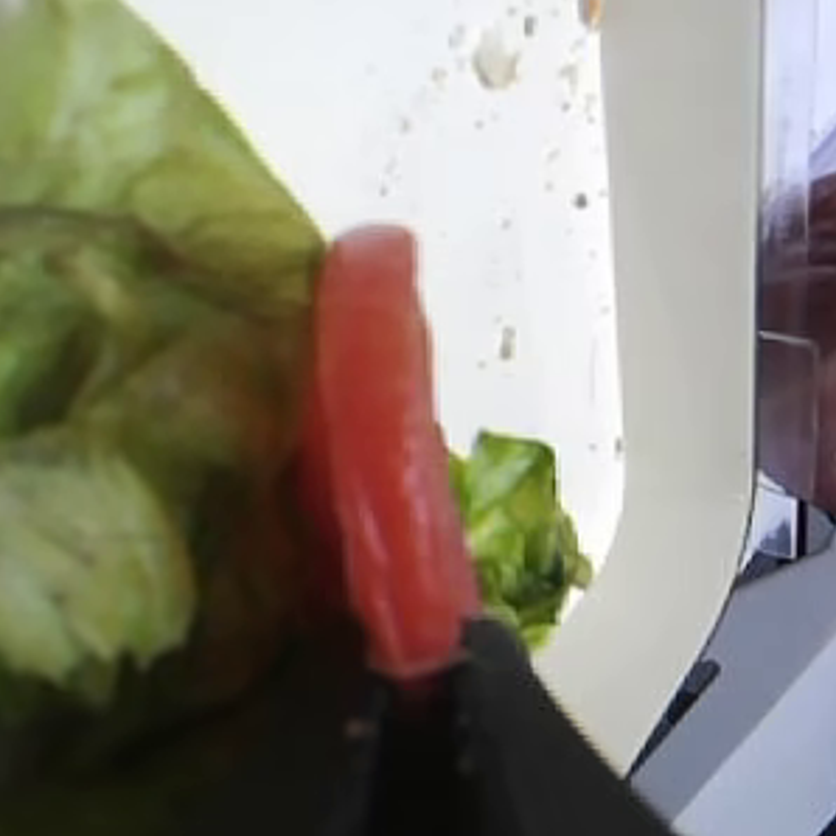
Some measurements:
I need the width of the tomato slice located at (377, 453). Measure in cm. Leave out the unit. 1.2
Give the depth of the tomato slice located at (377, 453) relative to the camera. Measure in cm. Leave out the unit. 10.8
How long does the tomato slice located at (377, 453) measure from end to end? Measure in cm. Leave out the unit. 3.7
